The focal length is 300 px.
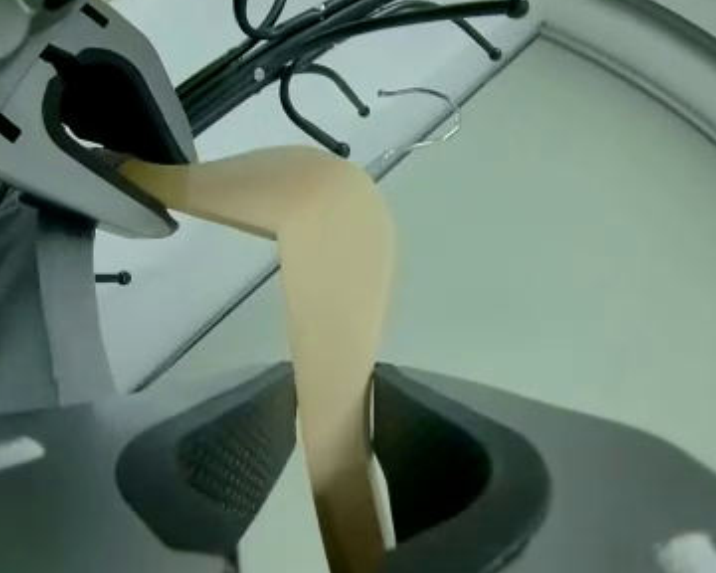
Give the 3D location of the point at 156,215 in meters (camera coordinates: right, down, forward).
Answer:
(-0.102, -0.032, 0.131)

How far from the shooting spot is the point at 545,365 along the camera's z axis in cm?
59.5

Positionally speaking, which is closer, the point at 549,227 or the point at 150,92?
the point at 150,92

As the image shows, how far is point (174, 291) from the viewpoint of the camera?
593 millimetres

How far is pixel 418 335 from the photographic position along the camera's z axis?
0.653 meters

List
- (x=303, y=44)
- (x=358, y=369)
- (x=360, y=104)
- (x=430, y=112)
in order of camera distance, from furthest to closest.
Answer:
1. (x=430, y=112)
2. (x=360, y=104)
3. (x=303, y=44)
4. (x=358, y=369)

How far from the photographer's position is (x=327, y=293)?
4.37 inches

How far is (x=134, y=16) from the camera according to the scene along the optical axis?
1.305 m

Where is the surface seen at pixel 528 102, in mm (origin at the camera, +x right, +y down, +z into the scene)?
(554, -559, 764)

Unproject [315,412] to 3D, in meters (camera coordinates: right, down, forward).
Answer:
(-0.015, 0.045, 0.107)

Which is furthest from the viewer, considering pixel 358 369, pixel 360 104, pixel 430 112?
pixel 430 112

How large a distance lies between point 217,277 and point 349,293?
620 mm

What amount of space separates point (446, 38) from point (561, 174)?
0.507 meters

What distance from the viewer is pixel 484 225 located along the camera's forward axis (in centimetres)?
69.1

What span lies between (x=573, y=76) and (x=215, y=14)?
64.16 inches

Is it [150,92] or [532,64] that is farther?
[532,64]

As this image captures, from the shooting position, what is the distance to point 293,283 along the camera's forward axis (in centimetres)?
11.2

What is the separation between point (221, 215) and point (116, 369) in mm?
755

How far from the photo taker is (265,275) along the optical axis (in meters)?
0.728

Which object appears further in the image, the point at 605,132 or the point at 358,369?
the point at 605,132

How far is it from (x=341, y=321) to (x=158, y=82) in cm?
15.8

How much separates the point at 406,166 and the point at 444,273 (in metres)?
0.316

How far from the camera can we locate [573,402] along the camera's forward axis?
0.566 meters
